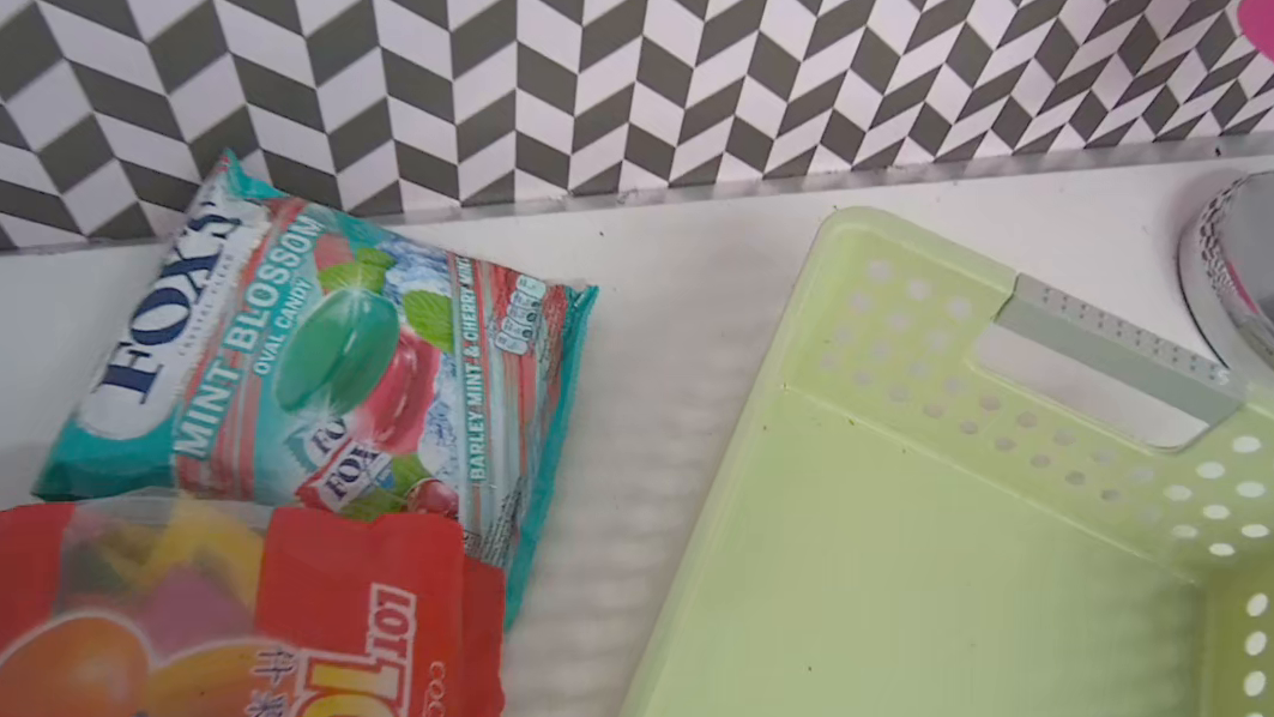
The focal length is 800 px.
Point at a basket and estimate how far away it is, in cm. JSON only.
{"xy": [1021, 646], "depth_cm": 30.3}
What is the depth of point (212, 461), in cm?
27.1
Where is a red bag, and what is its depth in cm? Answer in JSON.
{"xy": [94, 706], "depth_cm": 20.0}
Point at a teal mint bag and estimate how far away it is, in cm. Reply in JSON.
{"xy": [333, 367], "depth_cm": 29.1}
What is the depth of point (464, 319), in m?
0.32
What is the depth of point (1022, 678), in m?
0.30
